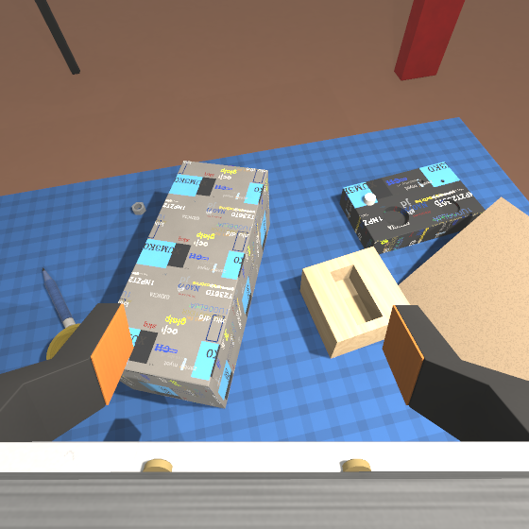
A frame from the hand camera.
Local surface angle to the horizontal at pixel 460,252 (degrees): 29°
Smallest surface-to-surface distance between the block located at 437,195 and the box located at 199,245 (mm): 103 millimeters
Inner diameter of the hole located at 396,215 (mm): 32 millimeters
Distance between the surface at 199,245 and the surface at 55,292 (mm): 209 millimeters
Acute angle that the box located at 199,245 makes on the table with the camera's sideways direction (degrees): 79°
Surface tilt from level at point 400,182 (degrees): 0°
